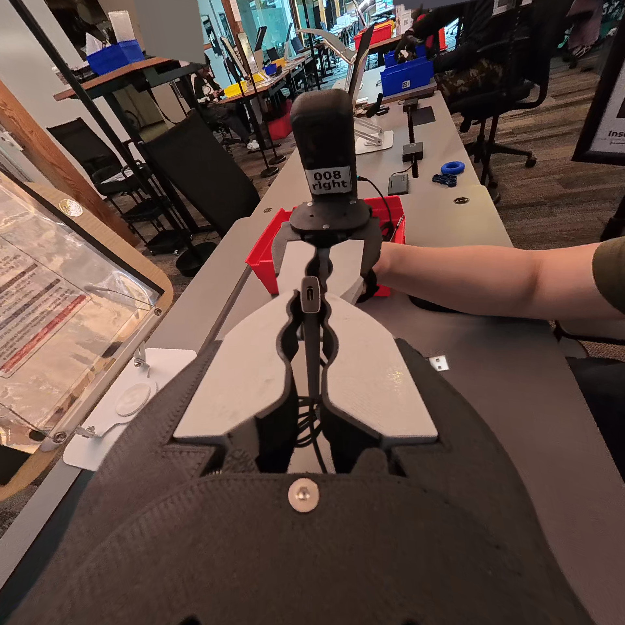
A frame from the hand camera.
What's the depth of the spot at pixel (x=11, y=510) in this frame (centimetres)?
117.3 centimetres.
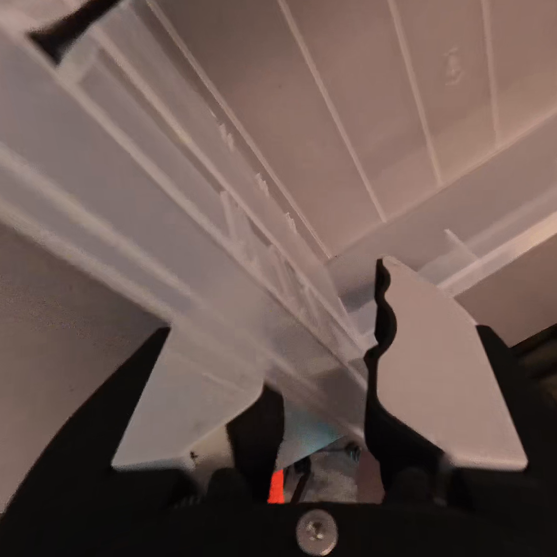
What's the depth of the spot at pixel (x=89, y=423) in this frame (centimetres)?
7.5 centimetres.
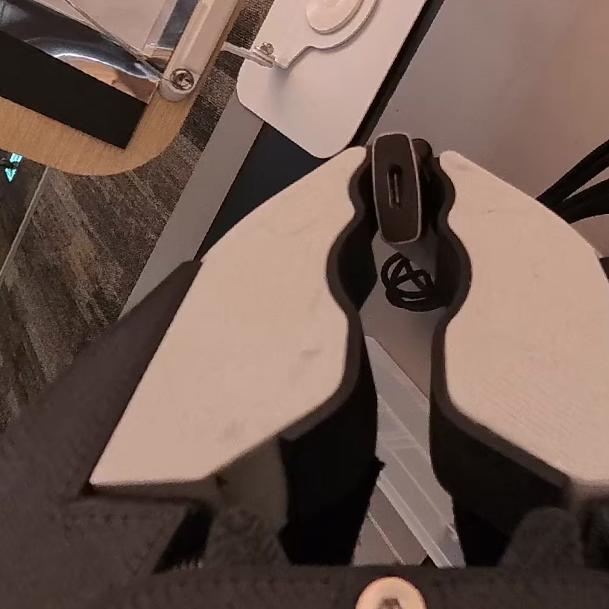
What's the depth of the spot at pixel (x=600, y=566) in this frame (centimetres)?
6.2 centimetres.
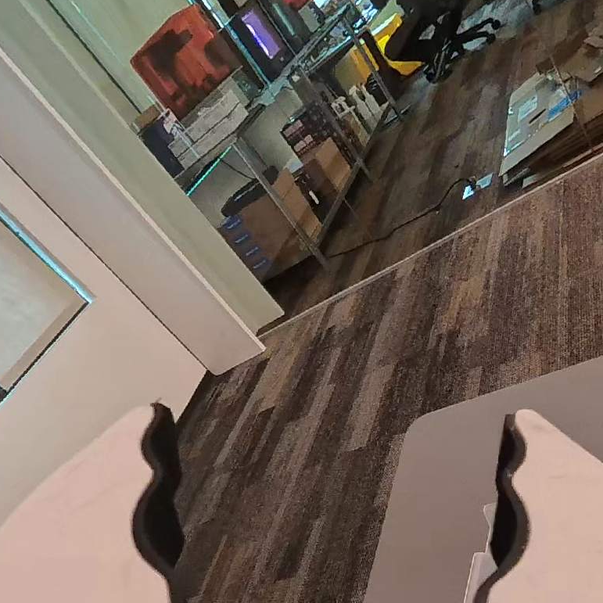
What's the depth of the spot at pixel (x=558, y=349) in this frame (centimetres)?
181.5 centimetres.
